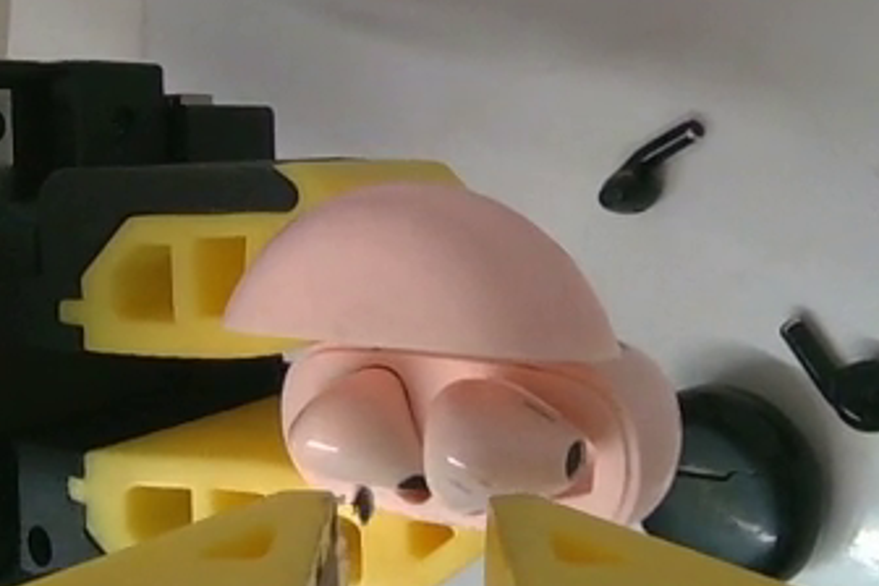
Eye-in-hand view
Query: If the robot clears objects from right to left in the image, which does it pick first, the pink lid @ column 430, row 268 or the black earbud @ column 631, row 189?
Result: The black earbud.
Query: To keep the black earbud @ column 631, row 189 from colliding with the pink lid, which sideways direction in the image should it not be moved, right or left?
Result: Left.
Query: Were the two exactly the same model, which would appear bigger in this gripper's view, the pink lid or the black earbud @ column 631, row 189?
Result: The pink lid.
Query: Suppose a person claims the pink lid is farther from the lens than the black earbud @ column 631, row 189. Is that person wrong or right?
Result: Wrong.
